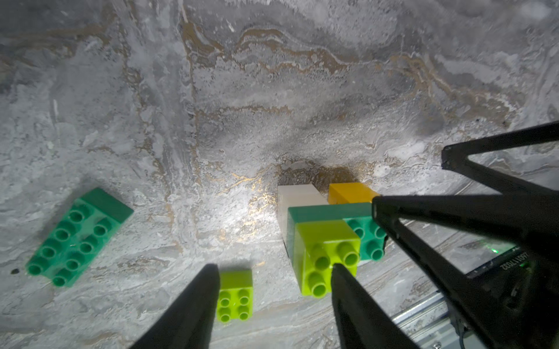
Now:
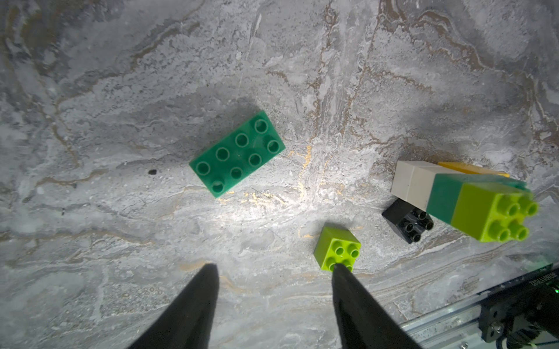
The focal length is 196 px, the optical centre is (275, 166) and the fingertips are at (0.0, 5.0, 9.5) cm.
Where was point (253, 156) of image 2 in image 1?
[83, 245]
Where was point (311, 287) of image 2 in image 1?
[231, 329]
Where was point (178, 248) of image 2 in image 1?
[74, 328]
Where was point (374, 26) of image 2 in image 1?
[188, 67]
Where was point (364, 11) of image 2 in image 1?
[169, 56]
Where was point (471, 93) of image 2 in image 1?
[342, 97]
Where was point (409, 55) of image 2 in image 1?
[244, 82]
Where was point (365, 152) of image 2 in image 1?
[235, 193]
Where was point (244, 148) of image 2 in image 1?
[69, 241]
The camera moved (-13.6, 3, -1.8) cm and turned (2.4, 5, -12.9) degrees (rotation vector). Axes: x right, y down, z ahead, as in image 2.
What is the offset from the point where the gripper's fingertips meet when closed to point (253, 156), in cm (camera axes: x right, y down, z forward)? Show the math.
Match in image 1: (83, 245)
Lens distortion: small
Without the rotation = (83, 245) rotated by (-2.4, -5, 12.9) degrees = (27, 211)
Parallax in x = 27 - 253 = -226 px
Pixels from centre = 27 - 275 = -248 px
Depth = (focal length · move right - pixels from centre · move ahead) / parallax = (196 · (-13.6) - (-248) · (-1.8)) / (-226) = (-2665.6 - 446.4) / (-226) = -3112 / (-226) = 13.8 cm
Right of the camera = (x - centre x) · depth / focal length = (253 - 275) · 13.8 / 196 = -1.5 cm
Down from the camera = (y - centre y) · depth / focal length = (156 - 166) · 13.8 / 196 = -0.7 cm
Offset = (right, down, depth) - fingertips = (-1.5, -0.7, 13.8) - (0.0, 5.0, 9.5) = (-1.5, -5.7, 4.3) cm
Would closing now pinch that exact spot? no
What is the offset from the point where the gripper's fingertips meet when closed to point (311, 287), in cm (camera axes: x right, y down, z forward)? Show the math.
Match in image 1: (231, 329)
Lens distortion: small
Without the rotation = (231, 329) rotated by (-2.4, -5, 12.9) degrees = (172, 332)
Parallax in x = 172 - 311 = -139 px
Pixels from centre = 172 - 275 = -103 px
Depth = (focal length · move right - pixels from centre · move ahead) / parallax = (196 · (-13.6) - (-103) · (-1.8)) / (-139) = (-2665.6 - 185.4) / (-139) = -2851 / (-139) = 20.5 cm
Right of the camera ≈ 3.7 cm
Down from the camera ≈ 11.9 cm
Offset = (right, down, depth) - fingertips = (3.7, 11.9, 20.5) - (0.0, 5.0, 9.5) = (3.7, 6.9, 11.0) cm
Would closing now pinch that exact spot? no
